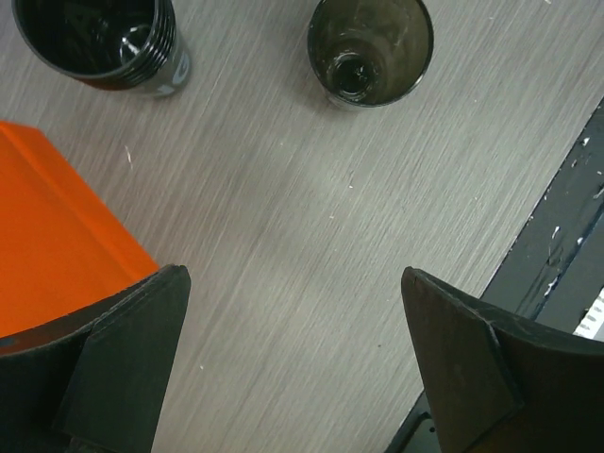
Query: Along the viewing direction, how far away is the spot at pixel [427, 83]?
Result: Roughly 35cm from the viewpoint.
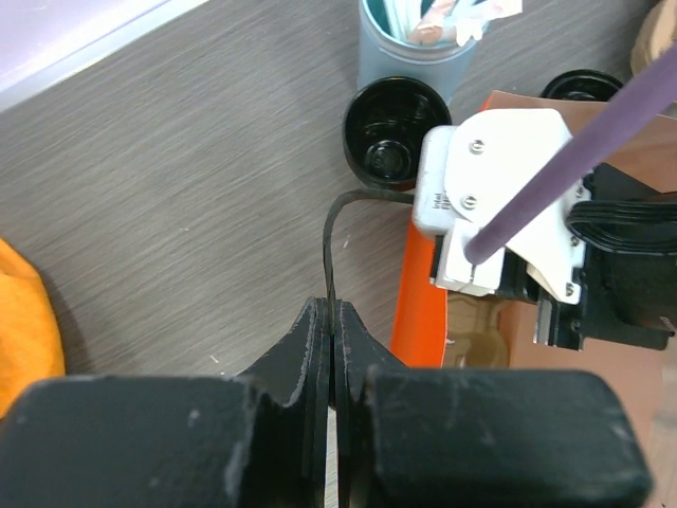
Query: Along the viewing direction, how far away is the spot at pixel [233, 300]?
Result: Roughly 45cm from the viewpoint.
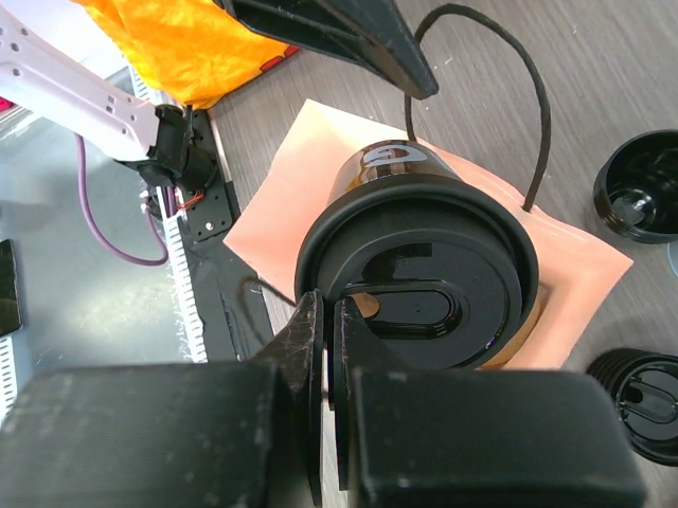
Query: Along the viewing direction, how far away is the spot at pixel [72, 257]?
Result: Roughly 67cm from the viewpoint.
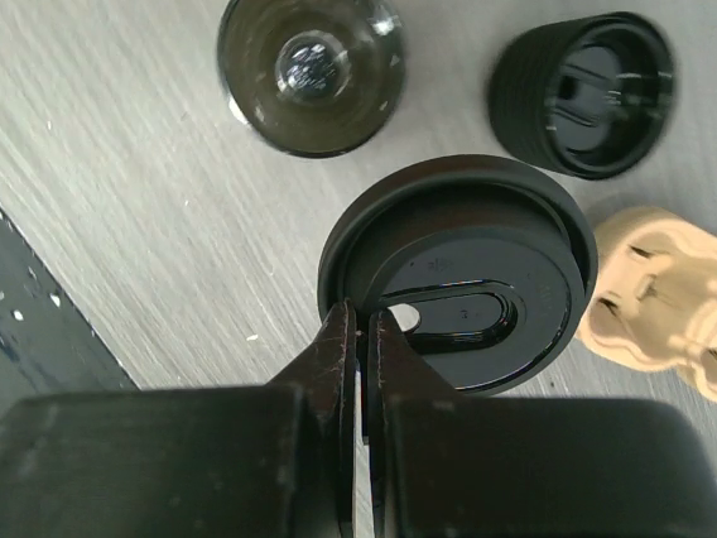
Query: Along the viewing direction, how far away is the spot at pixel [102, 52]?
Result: Roughly 30cm from the viewpoint.
